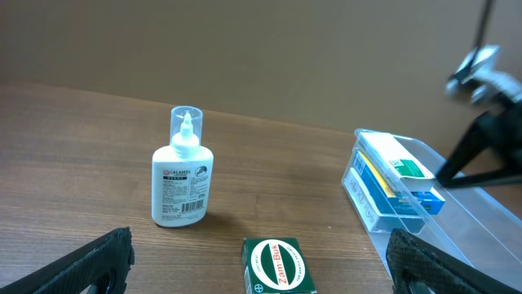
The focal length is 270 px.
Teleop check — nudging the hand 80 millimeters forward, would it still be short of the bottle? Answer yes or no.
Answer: yes
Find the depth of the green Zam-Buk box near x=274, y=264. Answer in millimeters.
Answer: 264 millimeters
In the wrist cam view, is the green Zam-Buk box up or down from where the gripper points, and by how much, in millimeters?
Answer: down 149 millimeters
